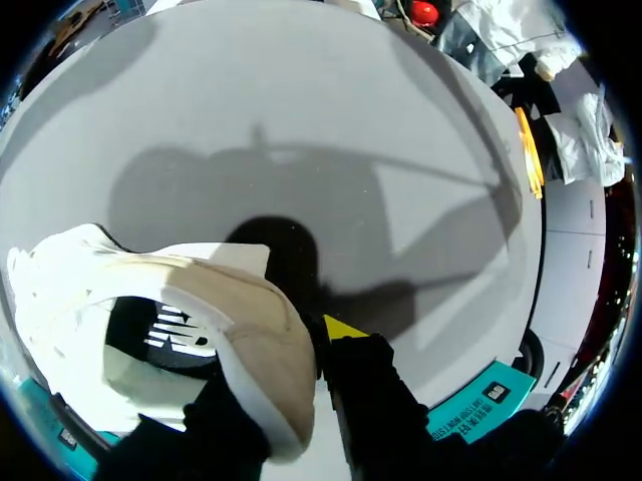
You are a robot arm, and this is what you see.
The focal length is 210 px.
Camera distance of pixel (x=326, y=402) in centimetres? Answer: about 17.4 cm
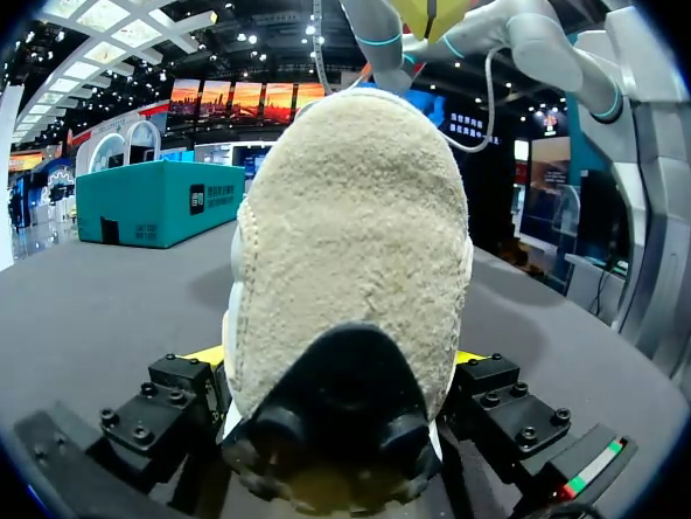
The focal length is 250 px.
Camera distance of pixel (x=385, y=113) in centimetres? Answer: about 6.6 cm
